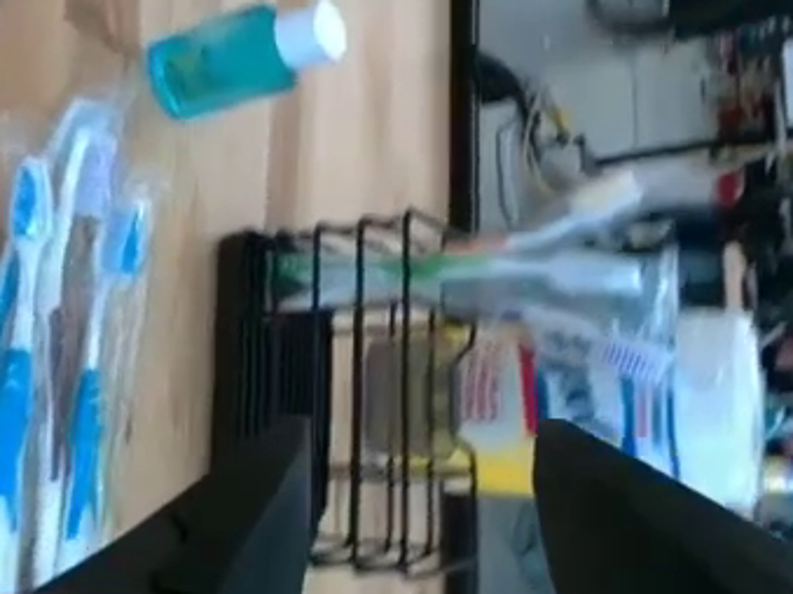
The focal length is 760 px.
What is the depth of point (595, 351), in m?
0.33
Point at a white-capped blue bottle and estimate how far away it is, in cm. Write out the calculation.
Location: (228, 61)
Endpoints: (234, 13), (259, 96)
Size in the image = √((259 − 234)² + (96 − 13)²) = 87 px
Real size ≈ 3.4 cm
Distance = focal length × real size ÷ size in the image = 760 × 3.4 ÷ 87 = 29.7 cm
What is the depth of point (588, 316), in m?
0.33
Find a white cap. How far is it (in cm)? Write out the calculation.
Location: (307, 26)
Endpoints: (276, 46), (343, 25)
Size in the image = √((343 − 276)² + (46 − 25)²) = 70 px
Real size ≈ 2.8 cm
Distance = focal length × real size ÷ size in the image = 760 × 2.8 ÷ 70 = 30.4 cm
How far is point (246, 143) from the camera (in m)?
0.39
